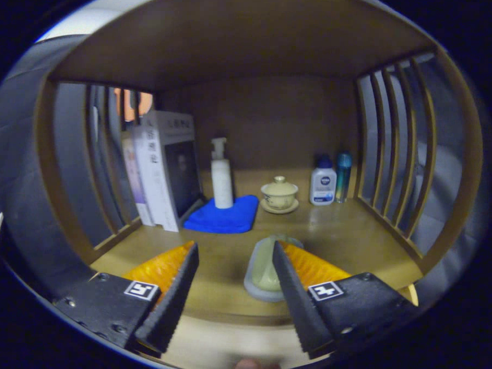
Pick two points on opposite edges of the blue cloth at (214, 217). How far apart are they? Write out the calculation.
Real span ~ 14.3 cm
Edges: (186, 220), (255, 213)
Span in pixels = sqrt((255 - 186)**2 + (220 - 213)**2) = 69 px
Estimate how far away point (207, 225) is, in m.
0.323
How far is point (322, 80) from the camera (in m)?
0.331
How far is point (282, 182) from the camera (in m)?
0.377
